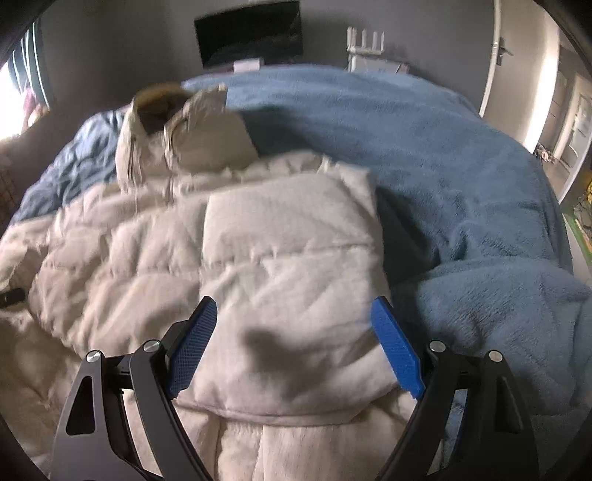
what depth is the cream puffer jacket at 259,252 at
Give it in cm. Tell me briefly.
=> It's roughly 16.2 cm from the lens.
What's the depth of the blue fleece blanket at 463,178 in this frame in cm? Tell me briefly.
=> Its depth is about 24.4 cm.
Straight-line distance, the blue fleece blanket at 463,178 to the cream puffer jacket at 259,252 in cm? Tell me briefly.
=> roughly 28.8 cm
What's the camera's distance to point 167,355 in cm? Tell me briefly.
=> It's roughly 6.3 cm from the lens.
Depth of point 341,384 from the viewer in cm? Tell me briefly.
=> 10.6 cm or so.
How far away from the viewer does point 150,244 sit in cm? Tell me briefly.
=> The depth is 18.4 cm.
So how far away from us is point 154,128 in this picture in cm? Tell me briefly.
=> The camera is 29.5 cm from point 154,128.
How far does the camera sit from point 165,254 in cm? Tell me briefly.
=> Roughly 17.5 cm from the viewpoint.
